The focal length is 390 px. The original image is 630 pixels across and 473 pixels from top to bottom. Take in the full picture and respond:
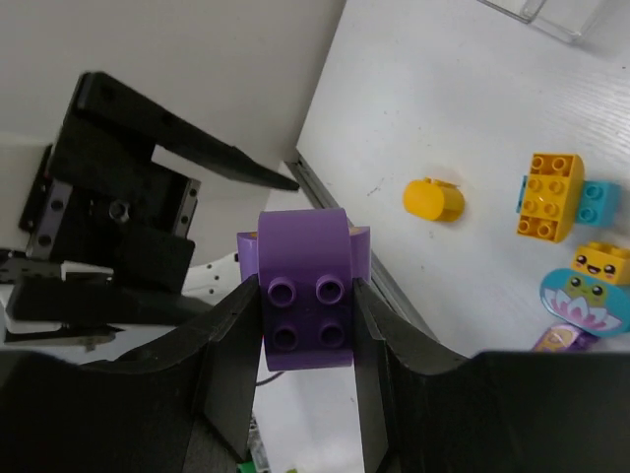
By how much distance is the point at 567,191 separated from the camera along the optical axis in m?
0.266

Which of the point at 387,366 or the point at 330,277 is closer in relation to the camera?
the point at 387,366

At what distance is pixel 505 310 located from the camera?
1.190ft

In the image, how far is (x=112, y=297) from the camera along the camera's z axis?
0.674ft

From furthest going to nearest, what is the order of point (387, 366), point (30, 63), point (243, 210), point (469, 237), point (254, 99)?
point (243, 210) > point (254, 99) > point (30, 63) > point (469, 237) > point (387, 366)

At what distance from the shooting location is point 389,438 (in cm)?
6.6

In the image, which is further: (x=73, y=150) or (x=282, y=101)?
(x=282, y=101)

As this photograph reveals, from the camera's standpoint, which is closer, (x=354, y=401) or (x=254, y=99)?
(x=354, y=401)

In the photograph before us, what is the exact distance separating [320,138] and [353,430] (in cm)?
47.0

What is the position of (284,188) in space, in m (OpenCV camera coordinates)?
(-0.023, -0.027, 0.232)

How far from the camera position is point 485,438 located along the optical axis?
0.033 meters

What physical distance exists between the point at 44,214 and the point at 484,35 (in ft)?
1.370

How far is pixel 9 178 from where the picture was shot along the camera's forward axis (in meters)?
0.191

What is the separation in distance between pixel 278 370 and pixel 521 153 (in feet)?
1.051

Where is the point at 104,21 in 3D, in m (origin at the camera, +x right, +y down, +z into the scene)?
(-0.309, -0.300, 0.539)

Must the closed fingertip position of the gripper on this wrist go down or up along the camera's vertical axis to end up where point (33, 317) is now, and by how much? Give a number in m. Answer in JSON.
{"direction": "down", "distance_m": 0.022}

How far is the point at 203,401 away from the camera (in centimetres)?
7.0

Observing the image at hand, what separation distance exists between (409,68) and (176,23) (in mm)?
356

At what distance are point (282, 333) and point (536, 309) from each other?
290mm

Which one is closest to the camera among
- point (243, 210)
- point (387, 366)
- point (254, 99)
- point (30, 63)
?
point (387, 366)

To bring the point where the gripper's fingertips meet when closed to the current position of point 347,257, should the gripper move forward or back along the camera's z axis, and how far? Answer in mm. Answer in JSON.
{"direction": "back", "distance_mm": 20}

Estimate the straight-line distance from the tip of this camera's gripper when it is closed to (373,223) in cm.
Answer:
40.1

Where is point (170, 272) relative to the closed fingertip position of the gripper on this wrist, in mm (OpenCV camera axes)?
(-96, 7, 106)

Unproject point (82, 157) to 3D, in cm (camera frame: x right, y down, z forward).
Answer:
(-13.0, -4.1, 20.5)

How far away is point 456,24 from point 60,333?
46.8 cm

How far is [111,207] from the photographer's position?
229 mm

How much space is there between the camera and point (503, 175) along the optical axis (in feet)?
1.218
